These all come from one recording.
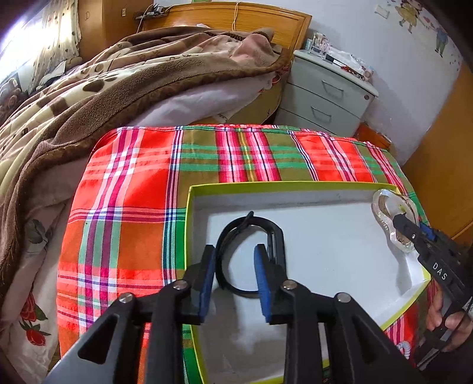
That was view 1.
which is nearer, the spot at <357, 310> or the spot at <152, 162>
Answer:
spot at <357, 310>
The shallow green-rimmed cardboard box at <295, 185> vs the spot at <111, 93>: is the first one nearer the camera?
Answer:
Yes.
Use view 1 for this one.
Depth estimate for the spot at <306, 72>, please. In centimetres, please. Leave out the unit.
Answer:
57.7
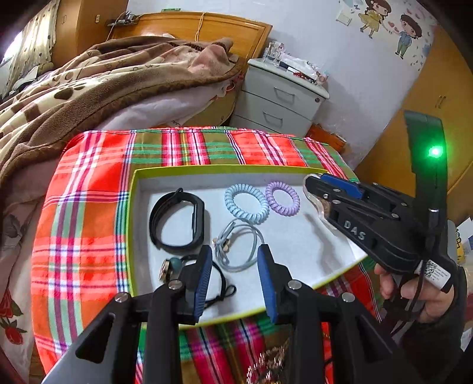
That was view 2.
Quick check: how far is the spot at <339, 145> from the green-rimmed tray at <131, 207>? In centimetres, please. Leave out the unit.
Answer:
122.0
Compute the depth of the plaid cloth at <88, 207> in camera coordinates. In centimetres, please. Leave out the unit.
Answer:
15.3
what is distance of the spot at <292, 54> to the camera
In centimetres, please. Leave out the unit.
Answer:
85.8
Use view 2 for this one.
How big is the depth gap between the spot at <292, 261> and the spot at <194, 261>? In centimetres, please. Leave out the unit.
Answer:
2.8
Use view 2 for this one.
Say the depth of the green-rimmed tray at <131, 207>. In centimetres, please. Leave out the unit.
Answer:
14.6
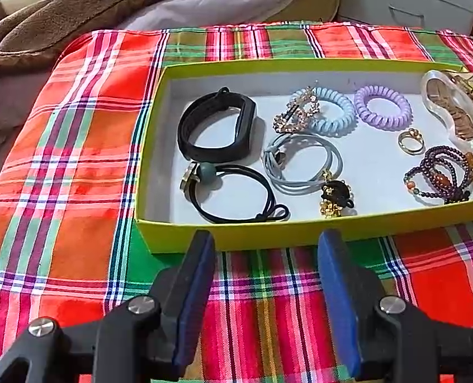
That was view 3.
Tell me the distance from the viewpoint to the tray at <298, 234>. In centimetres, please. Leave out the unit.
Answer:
18.1
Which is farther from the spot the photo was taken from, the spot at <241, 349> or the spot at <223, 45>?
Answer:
spot at <223, 45>
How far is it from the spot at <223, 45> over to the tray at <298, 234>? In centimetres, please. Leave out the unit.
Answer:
23.3
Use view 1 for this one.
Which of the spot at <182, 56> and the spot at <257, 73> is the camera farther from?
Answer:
spot at <182, 56>
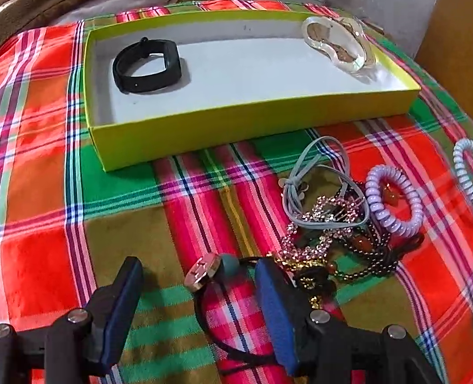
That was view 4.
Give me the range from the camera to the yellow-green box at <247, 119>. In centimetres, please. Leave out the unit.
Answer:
15.3
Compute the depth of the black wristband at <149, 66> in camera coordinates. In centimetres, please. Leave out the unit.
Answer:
20.7
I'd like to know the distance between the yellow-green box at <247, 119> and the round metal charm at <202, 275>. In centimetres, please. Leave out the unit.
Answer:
9.0
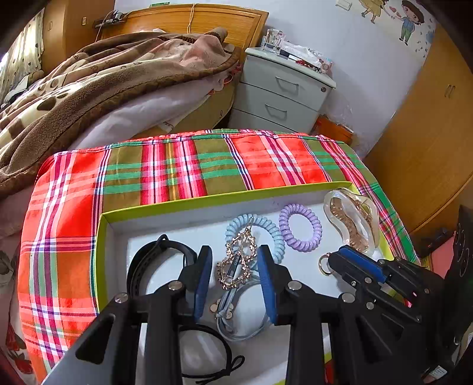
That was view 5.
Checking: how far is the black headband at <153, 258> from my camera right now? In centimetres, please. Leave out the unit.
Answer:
12.4
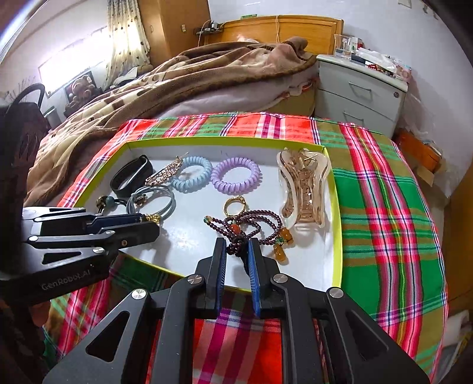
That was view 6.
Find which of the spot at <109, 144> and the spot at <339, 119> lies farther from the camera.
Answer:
spot at <339, 119>
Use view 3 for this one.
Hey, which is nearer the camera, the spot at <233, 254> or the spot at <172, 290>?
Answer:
spot at <172, 290>
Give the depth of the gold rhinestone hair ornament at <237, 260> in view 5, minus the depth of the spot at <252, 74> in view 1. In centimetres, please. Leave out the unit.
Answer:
-29.1
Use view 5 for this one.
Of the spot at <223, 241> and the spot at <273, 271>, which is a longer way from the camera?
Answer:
spot at <223, 241>
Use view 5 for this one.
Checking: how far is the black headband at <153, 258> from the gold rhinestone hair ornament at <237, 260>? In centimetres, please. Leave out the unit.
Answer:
6.3
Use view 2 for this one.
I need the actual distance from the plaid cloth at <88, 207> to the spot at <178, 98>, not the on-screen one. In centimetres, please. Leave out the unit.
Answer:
40.9
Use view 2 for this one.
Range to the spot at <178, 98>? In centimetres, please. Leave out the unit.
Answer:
43.4
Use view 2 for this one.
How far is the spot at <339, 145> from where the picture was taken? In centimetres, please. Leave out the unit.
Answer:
99.9
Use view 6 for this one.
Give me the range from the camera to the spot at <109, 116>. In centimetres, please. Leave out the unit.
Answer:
48.0
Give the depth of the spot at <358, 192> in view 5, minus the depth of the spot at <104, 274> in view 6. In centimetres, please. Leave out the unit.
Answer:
11.0
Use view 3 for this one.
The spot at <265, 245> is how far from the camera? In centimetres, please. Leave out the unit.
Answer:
19.1
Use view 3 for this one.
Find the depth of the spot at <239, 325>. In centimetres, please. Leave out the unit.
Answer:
17.0
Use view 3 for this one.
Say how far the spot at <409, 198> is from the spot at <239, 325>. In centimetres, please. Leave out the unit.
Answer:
13.8
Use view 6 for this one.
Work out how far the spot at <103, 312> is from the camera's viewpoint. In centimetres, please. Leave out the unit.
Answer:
11.2
